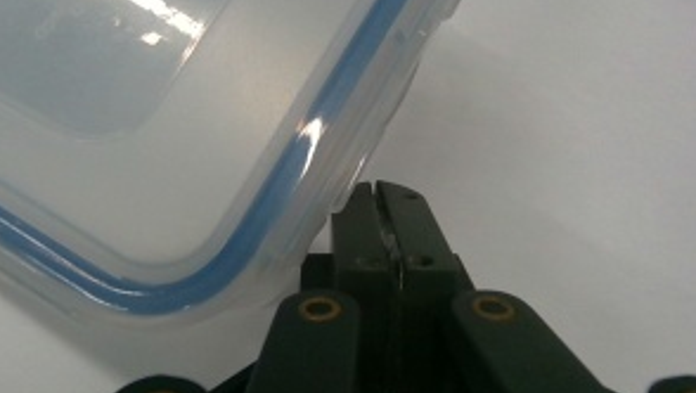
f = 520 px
What's the depth of the container at pixel (124, 114) in this frame in meters? Round it. Just the number. -> 0.16
depth from camera for the spot at (72, 226)
Report lengths in meters. Round it. Just the number. -> 0.15
What's the distance between the spot at (67, 81) and the container at pixel (124, 114) in meters? Round it. Just the number. -> 0.02
